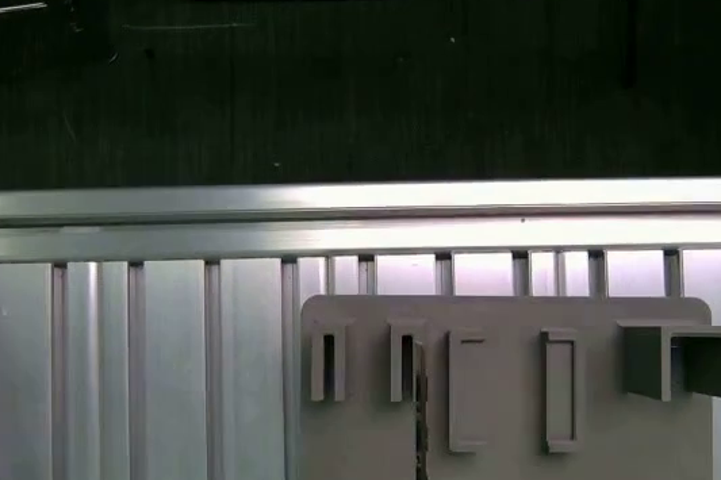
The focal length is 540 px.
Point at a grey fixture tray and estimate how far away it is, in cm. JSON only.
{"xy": [571, 402], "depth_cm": 25.9}
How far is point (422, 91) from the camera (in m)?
1.094
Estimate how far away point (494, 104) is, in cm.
109.4
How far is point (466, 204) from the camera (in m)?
0.275
